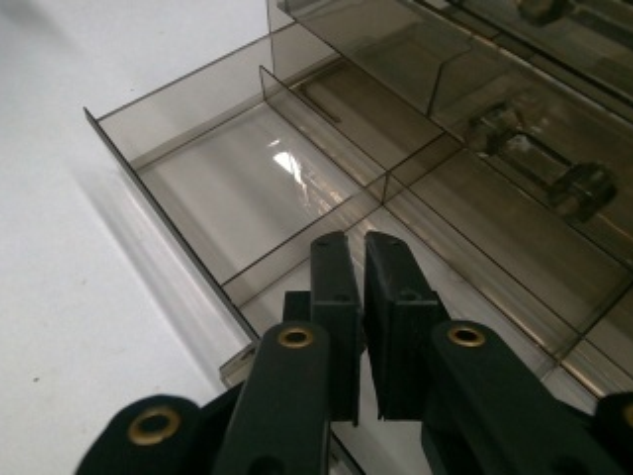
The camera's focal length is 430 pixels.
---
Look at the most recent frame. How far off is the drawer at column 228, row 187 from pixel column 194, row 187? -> They're about 1.3 centimetres apart.
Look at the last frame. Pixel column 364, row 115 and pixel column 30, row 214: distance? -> My estimate is 13.3 centimetres.
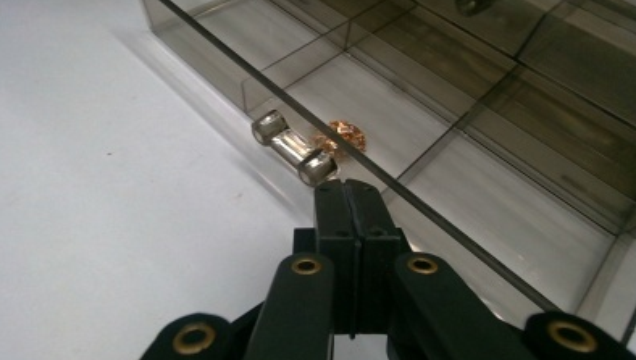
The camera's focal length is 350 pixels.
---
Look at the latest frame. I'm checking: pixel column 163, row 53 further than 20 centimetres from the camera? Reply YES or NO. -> NO
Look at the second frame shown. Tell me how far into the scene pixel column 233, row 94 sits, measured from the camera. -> Around 16.0 centimetres.
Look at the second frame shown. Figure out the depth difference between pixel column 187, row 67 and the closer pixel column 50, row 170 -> 3.9 centimetres.
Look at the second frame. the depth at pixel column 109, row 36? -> The depth is 17.5 centimetres.
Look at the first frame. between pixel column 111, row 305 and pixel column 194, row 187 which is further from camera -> pixel column 194, row 187
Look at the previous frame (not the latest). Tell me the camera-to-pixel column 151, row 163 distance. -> Roughly 16.9 centimetres from the viewpoint.
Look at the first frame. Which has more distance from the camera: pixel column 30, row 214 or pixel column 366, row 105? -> I think pixel column 366, row 105.
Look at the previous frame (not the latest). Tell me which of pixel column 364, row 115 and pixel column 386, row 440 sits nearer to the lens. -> Closer: pixel column 386, row 440
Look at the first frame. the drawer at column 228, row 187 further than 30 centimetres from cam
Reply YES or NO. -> NO
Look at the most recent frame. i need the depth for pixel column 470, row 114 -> It's 16.4 centimetres away.
